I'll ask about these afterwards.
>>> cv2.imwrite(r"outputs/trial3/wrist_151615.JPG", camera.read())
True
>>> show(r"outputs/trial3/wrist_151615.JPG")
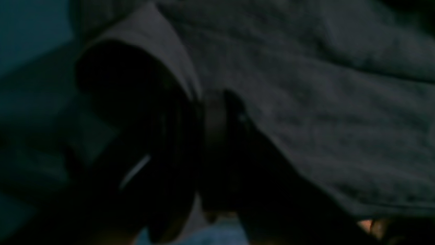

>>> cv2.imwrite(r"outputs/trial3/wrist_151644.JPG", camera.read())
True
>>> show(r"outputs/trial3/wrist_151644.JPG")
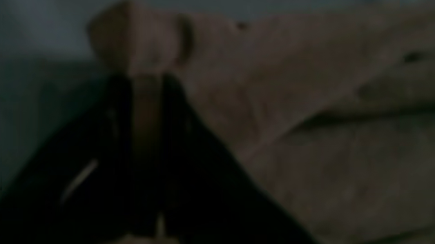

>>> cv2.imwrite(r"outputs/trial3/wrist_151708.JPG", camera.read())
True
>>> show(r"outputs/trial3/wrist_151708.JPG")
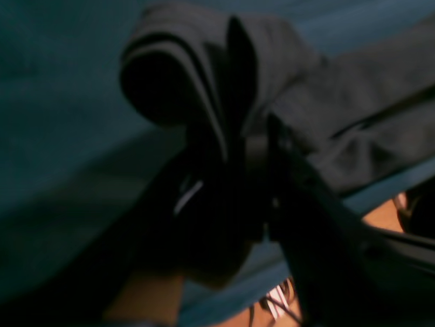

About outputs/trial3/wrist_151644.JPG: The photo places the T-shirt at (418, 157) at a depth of 0.211 metres.
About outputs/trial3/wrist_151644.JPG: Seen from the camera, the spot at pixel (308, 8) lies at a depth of 0.174 metres.
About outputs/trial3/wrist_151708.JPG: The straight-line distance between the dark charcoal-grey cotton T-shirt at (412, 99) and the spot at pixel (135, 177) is 0.246 metres.
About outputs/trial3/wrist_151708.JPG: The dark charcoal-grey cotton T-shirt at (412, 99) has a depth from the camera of 0.249 metres.
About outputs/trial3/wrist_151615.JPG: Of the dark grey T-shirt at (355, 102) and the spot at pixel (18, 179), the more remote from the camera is the dark grey T-shirt at (355, 102).
